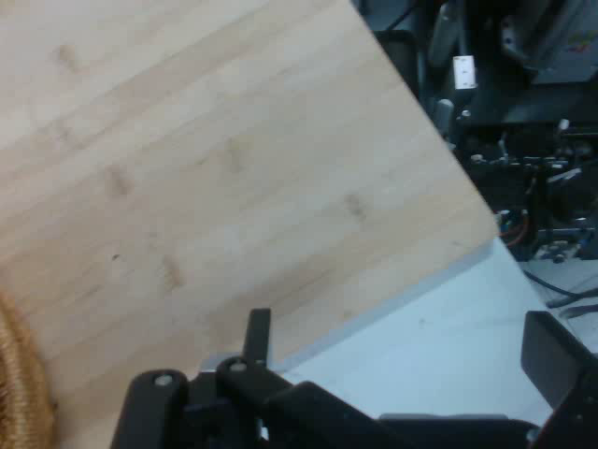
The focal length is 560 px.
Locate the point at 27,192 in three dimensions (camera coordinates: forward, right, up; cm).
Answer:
(36.1, -17.2, 2.0)

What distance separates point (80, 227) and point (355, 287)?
17.4cm

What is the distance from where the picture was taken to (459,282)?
14.25 inches

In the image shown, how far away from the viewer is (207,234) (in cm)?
34.7

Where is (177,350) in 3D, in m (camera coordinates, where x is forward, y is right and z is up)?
(0.335, -0.072, -0.075)

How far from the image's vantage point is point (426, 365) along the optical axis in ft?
1.161

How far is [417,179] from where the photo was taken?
34.7cm

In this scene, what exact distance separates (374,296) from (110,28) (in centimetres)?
24.7

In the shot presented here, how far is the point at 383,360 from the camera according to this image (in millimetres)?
355

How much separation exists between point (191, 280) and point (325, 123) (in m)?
0.128

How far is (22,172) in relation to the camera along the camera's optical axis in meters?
0.365

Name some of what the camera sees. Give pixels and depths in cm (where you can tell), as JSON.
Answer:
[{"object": "basket", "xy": [20, 383]}, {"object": "cutting board", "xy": [215, 169], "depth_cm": 35.4}]

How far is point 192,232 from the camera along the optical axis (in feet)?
1.141

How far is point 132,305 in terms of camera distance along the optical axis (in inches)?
13.48

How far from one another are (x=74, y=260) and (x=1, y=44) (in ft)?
0.527
